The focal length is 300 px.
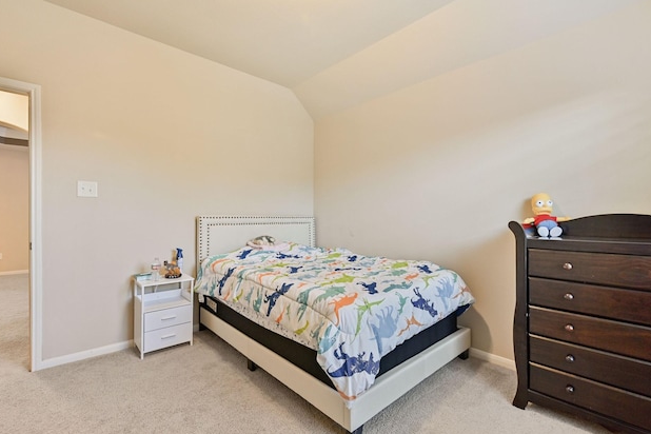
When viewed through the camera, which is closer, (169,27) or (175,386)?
(175,386)

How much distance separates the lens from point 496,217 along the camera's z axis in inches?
94.5

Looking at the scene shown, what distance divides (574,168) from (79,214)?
3640 mm

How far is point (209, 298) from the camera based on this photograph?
280cm

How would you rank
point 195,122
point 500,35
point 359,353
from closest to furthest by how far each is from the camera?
point 359,353, point 500,35, point 195,122

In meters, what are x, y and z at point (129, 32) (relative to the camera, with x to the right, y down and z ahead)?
(-1.68, -1.58, 2.56)

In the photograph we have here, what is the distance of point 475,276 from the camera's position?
8.31 feet

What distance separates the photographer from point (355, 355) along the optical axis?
146 centimetres

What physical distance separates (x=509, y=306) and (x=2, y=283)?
6903 mm

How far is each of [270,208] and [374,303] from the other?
2212mm

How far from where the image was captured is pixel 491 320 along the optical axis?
8.05 feet

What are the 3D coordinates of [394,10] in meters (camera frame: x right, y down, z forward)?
(0.51, -1.54, 2.26)

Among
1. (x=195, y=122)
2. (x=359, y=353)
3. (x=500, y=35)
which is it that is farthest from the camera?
(x=195, y=122)

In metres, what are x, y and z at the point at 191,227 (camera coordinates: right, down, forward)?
(-1.31, 0.10, 2.93)

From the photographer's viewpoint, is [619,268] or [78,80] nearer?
[619,268]

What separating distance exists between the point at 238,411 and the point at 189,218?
1.80m

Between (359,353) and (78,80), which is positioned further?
(78,80)

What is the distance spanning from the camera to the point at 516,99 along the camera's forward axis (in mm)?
2303

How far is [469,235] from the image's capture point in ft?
8.38

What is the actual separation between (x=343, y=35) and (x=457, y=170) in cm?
151

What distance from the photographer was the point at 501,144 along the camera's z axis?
2379 millimetres

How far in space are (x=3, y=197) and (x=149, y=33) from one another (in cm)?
520

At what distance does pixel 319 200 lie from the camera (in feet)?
13.0
